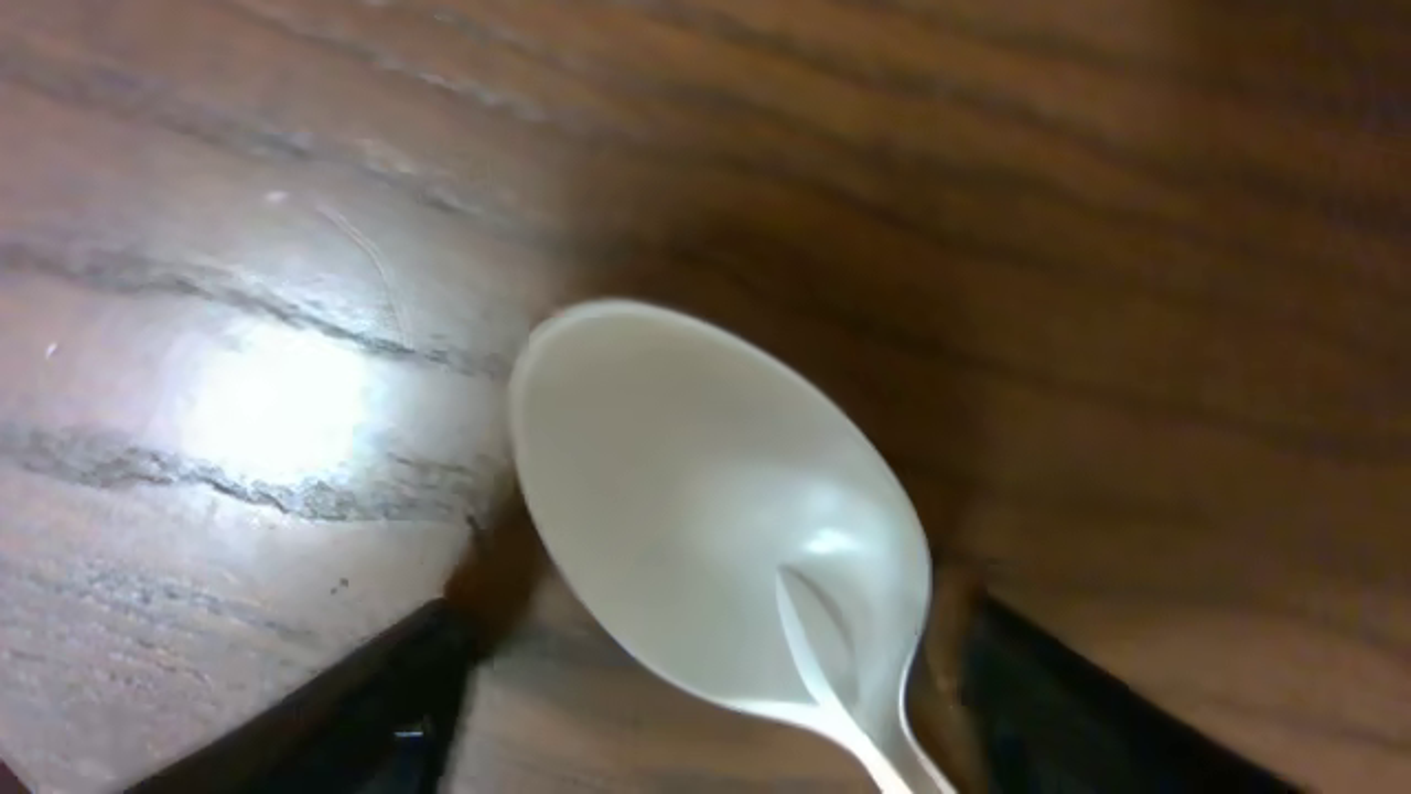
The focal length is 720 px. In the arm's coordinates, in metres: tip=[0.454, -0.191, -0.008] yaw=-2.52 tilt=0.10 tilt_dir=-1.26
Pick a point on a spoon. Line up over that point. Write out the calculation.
Spoon: at (708, 508)
Spot straight below the gripper: (697, 656)
Offset right in the image ≈ 0.001 m
Offset up in the image ≈ 0.026 m
Image right, in the arm's axes = (cos(yaw), sin(yaw)) = (cos(-2.52), sin(-2.52)) = (-0.813, -0.582)
Image up, in the arm's axes = (-sin(yaw), cos(yaw)) = (0.582, -0.813)
Move = offset right · image right + offset up · image up = 0.001 · (-0.813, -0.582) + 0.026 · (0.582, -0.813) = (0.014, -0.022) m
New position = tip + move = (0.454, -0.191) + (0.014, -0.022) = (0.468, -0.213) m
Length of the move = √(0.014² + (-0.022)²) = 0.026 m
Lined up already (within 0.02 m)? 0.026 ≥ 0.02, so no
